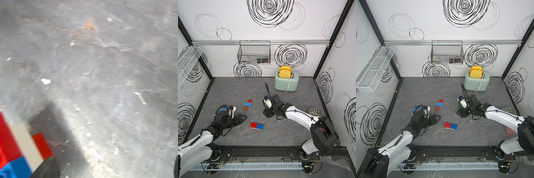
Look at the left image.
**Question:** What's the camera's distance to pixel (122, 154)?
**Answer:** 19.5 centimetres

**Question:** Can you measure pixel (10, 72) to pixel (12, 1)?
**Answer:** 9.4 centimetres

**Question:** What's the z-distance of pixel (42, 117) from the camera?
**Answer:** 23.3 centimetres

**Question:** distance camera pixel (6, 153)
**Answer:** 18.1 centimetres

